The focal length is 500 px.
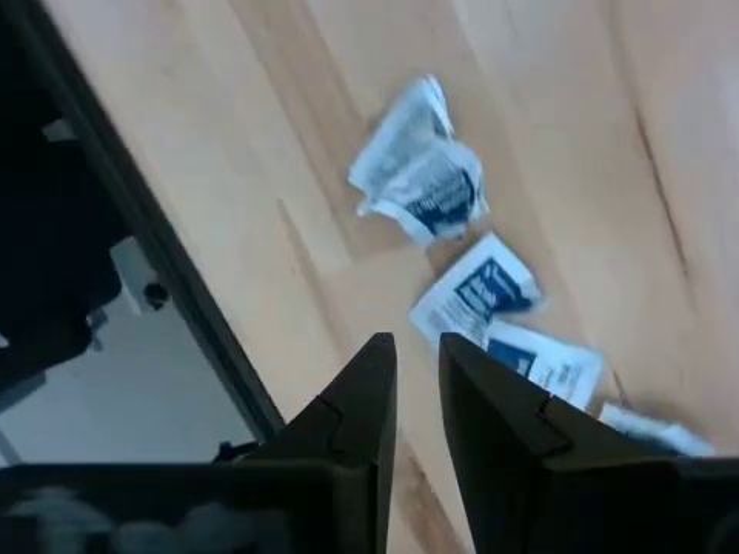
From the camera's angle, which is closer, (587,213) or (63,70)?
(587,213)

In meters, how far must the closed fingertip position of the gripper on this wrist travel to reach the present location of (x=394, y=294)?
0.09

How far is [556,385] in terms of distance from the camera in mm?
191

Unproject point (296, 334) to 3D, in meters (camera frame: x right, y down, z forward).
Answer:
(-0.032, 0.025, 0.221)

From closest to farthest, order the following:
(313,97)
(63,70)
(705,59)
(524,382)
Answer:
(524,382)
(705,59)
(313,97)
(63,70)

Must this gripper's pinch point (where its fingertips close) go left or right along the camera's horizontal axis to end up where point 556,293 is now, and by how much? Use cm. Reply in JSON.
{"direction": "right", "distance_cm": 5.6}

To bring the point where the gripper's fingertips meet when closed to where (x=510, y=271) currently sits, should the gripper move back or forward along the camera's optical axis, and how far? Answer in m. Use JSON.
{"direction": "forward", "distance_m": 0.069}

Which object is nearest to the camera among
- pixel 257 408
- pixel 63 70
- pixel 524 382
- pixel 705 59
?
pixel 524 382

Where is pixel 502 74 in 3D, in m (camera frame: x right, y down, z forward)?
(0.044, -0.067, 0.163)

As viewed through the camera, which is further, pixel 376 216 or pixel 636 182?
pixel 376 216

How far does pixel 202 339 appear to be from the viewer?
23.2 cm

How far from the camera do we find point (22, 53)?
0.22 meters

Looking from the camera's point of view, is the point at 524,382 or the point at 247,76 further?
the point at 247,76

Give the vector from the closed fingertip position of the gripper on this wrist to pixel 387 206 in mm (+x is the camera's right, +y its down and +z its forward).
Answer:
(-6, -43, 74)

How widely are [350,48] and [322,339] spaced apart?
11.6 centimetres

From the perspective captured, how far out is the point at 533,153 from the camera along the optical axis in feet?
0.55

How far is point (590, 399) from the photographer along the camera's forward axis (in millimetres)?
194

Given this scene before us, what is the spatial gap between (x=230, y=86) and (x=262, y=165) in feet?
0.10

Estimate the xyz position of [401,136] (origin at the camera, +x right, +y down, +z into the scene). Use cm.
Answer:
(1.1, -4.9, 17.4)

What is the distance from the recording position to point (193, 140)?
20.0 cm

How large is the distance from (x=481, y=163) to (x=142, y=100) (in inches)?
5.33

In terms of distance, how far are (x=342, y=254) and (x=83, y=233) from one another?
49.8cm

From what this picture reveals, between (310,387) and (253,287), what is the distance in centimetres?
5.2

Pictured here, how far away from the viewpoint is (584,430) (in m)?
0.06

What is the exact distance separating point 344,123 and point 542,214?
0.257ft

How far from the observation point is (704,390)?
18.2 cm

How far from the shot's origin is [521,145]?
169 millimetres
